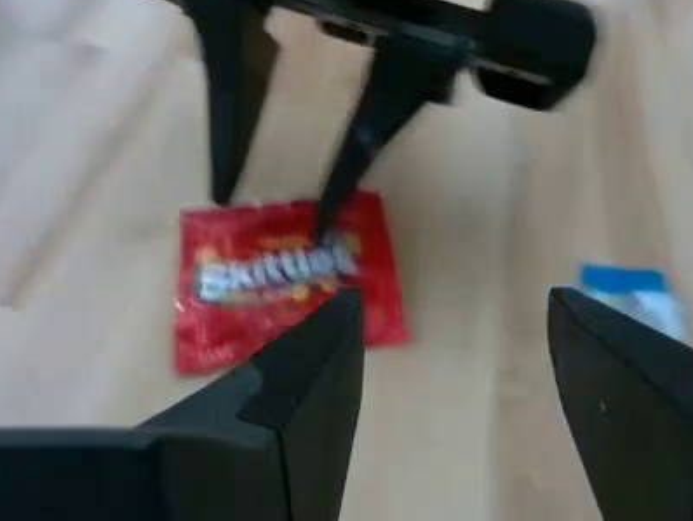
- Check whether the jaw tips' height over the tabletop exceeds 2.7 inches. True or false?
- True
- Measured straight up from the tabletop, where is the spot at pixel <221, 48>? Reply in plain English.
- Its height is 2.8 inches.
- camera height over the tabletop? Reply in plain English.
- It's 7.5 inches up.
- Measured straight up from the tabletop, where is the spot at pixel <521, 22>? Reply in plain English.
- It's 3.6 inches up.
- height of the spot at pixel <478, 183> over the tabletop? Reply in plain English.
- Its height is 0.0 inches.
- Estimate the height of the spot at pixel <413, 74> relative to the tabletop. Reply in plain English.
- It's 2.9 inches up.
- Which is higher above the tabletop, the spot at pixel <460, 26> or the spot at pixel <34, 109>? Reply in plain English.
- The spot at pixel <460, 26> is higher.
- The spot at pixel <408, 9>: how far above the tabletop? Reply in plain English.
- It's 3.2 inches up.
